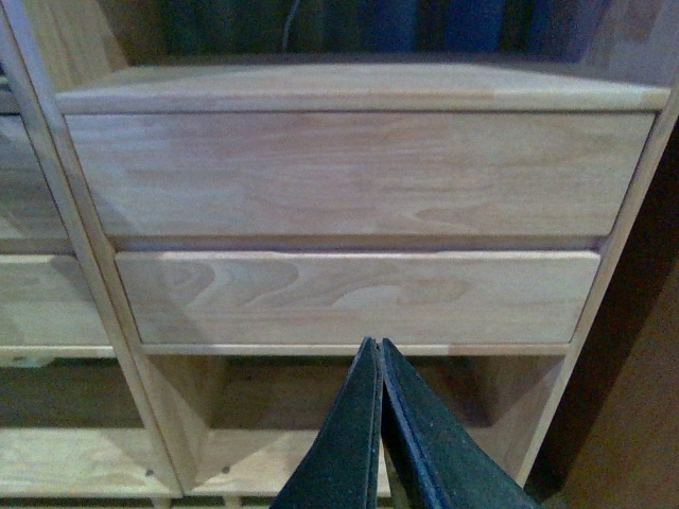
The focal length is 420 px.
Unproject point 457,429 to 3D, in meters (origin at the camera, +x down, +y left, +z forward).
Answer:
(0.028, -0.019, 0.070)

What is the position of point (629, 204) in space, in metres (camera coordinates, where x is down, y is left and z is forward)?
(-0.057, -0.297, 0.428)

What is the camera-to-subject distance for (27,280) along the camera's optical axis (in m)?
0.493

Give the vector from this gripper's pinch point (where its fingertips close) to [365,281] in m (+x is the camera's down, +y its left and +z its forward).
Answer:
(0.003, -0.021, 0.384)

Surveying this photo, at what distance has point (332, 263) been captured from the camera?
1.547 ft

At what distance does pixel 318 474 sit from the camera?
0.061m

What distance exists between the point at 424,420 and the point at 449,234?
0.395 metres

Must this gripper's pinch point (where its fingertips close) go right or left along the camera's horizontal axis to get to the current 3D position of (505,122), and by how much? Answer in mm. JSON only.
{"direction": "right", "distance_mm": 143}

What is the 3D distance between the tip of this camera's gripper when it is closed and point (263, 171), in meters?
0.339

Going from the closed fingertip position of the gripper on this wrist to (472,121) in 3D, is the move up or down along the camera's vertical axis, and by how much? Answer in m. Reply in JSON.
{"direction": "up", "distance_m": 0.148}

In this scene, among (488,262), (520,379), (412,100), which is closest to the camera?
(412,100)

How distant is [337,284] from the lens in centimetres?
48.8

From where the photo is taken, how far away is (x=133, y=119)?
38.4 centimetres

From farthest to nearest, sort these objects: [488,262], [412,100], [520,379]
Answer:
[520,379], [488,262], [412,100]

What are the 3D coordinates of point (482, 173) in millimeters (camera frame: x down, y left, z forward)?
(-84, -139, 411)

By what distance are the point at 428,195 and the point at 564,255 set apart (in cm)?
17.9

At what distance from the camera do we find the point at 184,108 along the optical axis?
0.378 m

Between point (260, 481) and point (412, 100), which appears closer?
point (412, 100)

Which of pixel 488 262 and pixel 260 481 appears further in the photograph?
pixel 260 481

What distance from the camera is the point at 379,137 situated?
0.391 m

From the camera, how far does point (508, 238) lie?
459 millimetres

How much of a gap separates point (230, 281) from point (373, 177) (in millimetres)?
205

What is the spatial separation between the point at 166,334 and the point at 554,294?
481 millimetres

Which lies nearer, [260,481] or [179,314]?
[179,314]

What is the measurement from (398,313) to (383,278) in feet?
0.183

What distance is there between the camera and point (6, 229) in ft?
1.502

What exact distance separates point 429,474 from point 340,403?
0.020 m
